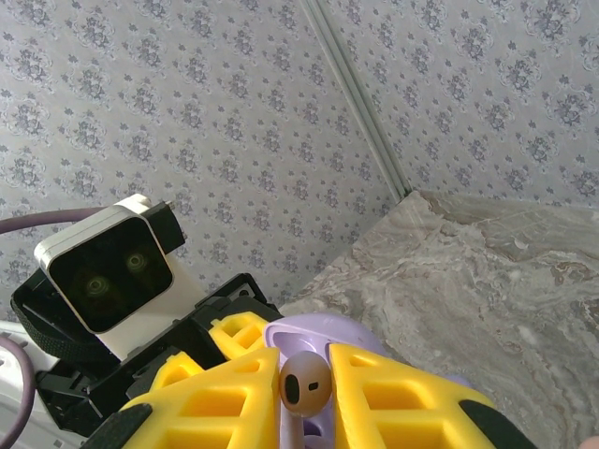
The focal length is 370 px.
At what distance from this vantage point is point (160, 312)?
181mm

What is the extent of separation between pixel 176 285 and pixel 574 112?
23.71 inches

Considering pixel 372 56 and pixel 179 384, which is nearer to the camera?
pixel 179 384

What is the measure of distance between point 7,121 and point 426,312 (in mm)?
741

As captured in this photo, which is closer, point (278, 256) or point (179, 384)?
point (179, 384)

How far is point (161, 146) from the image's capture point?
698 millimetres

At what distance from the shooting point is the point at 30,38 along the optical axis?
1.924 ft

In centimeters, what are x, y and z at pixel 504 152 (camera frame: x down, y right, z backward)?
(-13.1, 37.1, -66.0)

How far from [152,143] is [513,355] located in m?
0.674

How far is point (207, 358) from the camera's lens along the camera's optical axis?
0.178 meters

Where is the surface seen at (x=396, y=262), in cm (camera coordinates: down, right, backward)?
(7.3, 18.7, -71.6)

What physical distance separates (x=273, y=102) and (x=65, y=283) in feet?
2.301

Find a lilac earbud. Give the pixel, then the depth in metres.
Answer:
[306,385], 0.079 metres

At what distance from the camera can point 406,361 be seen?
51.9 cm

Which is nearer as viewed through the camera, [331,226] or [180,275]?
[180,275]

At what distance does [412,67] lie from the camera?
0.706 meters

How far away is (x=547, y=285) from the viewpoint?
502 millimetres

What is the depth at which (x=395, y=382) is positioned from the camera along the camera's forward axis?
0.233ft
